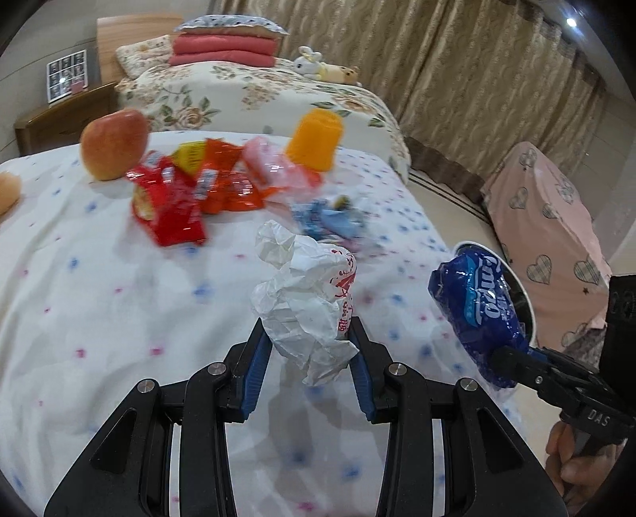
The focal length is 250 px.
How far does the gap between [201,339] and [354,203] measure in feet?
0.508

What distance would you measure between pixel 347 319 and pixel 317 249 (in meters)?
0.031

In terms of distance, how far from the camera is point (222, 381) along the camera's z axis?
0.072m

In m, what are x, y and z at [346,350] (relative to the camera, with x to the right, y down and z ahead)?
(0.015, 0.033, 0.086)

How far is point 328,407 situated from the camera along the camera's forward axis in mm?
126

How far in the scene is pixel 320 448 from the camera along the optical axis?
10.8 centimetres

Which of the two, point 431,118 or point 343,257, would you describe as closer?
point 343,257

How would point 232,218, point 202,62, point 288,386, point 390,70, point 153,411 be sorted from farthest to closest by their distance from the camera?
point 390,70, point 202,62, point 232,218, point 288,386, point 153,411

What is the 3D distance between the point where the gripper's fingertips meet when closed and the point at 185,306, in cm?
8.1

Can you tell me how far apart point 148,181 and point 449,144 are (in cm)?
213.2

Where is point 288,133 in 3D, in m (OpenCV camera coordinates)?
(-0.062, -0.462, 0.798)

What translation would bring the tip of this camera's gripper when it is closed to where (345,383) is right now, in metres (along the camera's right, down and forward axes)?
(0.025, 0.042, 0.009)

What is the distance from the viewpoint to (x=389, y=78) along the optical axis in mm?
1375

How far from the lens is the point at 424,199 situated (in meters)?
1.498

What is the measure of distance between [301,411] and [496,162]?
2319 millimetres

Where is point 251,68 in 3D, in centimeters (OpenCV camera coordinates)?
(-25.0, -88.8, 85.3)

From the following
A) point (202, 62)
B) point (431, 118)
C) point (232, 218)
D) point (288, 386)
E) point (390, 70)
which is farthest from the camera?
point (431, 118)

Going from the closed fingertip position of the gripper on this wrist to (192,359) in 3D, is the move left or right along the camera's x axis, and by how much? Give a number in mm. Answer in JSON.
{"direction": "left", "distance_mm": 67}

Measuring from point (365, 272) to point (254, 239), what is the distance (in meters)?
0.098

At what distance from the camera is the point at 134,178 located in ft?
0.491

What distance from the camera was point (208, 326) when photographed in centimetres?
14.3

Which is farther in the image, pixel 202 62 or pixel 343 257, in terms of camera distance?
pixel 202 62

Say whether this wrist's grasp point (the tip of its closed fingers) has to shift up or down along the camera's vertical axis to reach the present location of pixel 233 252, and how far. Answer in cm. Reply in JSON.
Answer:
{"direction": "up", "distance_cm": 4.2}

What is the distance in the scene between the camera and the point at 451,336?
0.598 feet

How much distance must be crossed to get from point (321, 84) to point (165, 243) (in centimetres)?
104.3

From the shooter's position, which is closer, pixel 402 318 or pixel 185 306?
pixel 185 306

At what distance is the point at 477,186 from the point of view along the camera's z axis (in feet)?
5.600
